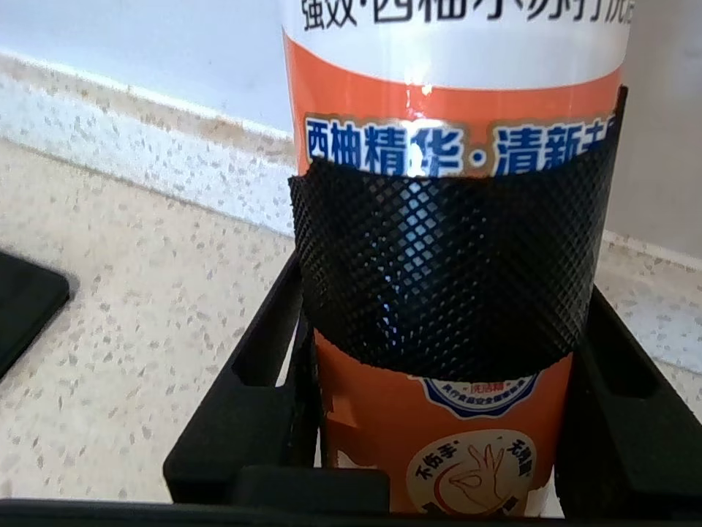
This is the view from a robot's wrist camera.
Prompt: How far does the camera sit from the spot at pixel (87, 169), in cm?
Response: 22.3 cm.

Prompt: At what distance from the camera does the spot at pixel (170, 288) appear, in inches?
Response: 7.3 in.

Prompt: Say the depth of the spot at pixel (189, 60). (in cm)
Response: 18.6 cm.

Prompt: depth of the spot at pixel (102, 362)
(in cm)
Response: 16.8 cm.

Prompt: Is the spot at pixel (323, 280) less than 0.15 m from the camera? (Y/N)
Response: Y.

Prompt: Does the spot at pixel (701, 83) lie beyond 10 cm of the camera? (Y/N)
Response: Y.

